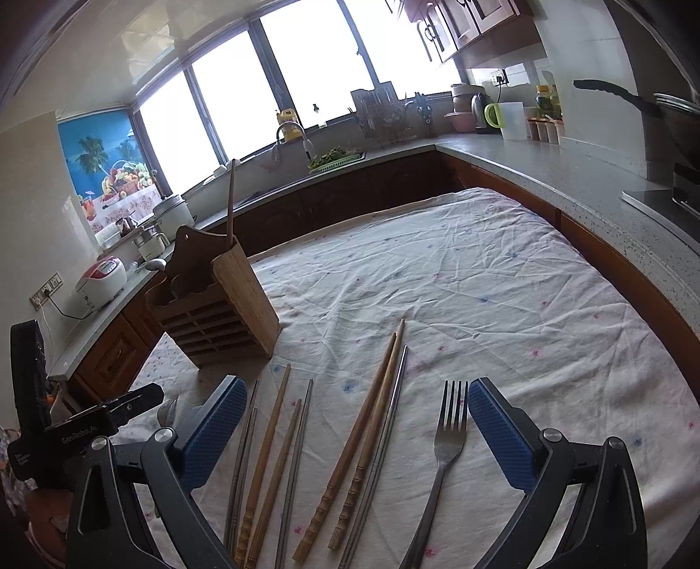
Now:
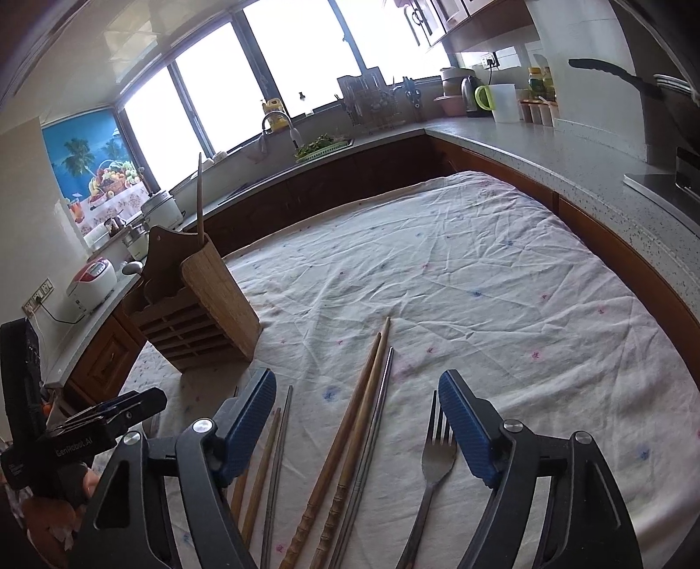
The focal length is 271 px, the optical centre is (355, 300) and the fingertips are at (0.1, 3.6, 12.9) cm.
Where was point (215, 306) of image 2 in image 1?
[241, 304]
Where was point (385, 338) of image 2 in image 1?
[400, 338]
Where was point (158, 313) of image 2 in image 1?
[182, 308]
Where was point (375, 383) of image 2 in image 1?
[391, 377]
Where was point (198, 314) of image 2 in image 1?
[224, 311]
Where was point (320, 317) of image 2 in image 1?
[339, 319]
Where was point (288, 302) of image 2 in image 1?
[306, 305]
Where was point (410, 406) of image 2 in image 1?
[423, 397]
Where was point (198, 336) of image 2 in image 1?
[221, 332]
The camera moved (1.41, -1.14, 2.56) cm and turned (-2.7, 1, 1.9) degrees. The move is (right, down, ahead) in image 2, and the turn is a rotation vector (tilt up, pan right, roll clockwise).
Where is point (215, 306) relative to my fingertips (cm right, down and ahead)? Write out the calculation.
Same point in image 1: (241, 304)
Lens distortion: too large to triangulate
Depth by eye ≈ 25.8 cm
Right of the camera ≈ -14.8 cm
Down from the camera ≈ 0.7 cm
Offset = (right, down, depth) - fingertips = (-14.8, 0.7, 25.8) - (0.1, 3.6, 12.9) = (-14.9, -2.9, 12.9) cm
Between the fingers? no
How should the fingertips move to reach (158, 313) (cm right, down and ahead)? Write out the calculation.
Same point in image 1: (182, 308)
Lens distortion: too large to triangulate
Depth by eye ≈ 24.9 cm
Right of the camera ≈ -22.7 cm
Down from the camera ≈ 1.5 cm
Offset = (right, down, depth) - fingertips = (-22.7, 1.5, 24.9) - (0.1, 3.6, 12.9) = (-22.8, -2.1, 12.0) cm
Between the fingers? no
